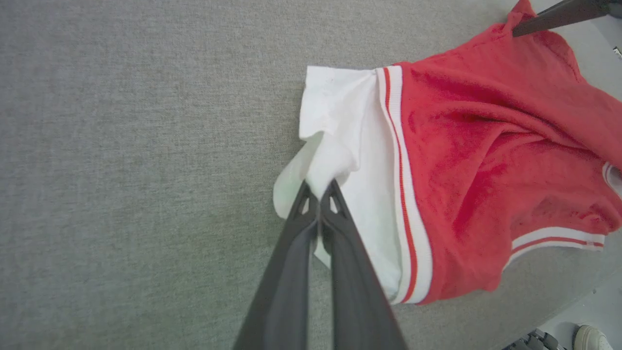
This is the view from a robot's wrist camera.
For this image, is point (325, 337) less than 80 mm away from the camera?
No.
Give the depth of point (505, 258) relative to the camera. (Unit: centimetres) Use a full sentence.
Relative to the camera, point (505, 258) sits at a depth of 14.5 cm.
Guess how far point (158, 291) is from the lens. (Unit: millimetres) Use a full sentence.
Along the camera's viewing axis, point (158, 291) is 109 mm out.
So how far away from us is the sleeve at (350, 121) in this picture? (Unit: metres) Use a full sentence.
From where the picture was taken, the sleeve at (350, 121) is about 0.145 m away.
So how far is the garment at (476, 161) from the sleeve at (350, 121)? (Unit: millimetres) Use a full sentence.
The 3D distance between the garment at (476, 161) and the sleeve at (350, 121) comes to 98 mm.
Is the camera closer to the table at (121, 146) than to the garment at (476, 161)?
Yes.
